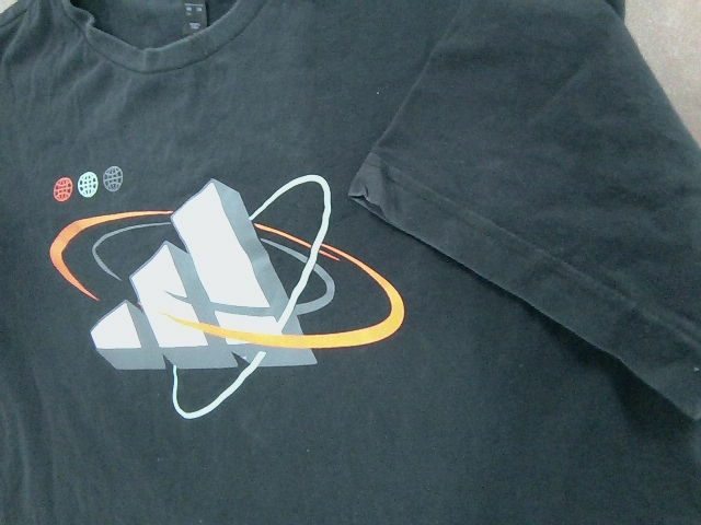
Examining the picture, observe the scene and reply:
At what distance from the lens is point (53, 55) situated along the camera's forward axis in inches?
14.64

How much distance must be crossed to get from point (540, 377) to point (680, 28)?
0.554 feet

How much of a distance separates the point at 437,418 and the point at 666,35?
0.677 feet

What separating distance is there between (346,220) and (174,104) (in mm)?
145

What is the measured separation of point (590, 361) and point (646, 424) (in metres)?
0.033

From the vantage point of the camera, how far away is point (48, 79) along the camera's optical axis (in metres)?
0.372

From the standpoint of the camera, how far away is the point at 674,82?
0.224 m

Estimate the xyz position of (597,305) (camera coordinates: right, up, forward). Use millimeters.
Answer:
(107, -20, 220)

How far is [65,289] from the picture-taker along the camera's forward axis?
35.5cm

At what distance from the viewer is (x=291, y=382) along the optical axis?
0.929 ft

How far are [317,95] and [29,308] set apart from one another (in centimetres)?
26.2

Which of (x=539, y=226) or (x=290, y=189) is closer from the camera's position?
(x=539, y=226)

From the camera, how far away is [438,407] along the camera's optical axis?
0.823 feet

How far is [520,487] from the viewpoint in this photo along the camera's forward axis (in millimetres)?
233

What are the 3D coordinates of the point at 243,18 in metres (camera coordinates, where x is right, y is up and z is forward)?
(-0.066, 0.148, 0.307)

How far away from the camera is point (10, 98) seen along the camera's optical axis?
38.7 cm

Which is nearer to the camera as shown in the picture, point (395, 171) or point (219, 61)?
point (395, 171)

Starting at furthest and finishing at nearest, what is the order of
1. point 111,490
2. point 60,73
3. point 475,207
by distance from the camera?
point 60,73 > point 111,490 > point 475,207

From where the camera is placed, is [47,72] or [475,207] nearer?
[475,207]

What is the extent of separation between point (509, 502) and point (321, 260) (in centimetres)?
15.1

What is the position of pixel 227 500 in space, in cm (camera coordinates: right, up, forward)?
(-7.2, -13.8, 29.2)

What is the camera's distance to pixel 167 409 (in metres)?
0.314

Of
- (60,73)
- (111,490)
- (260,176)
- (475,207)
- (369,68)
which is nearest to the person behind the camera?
(475,207)
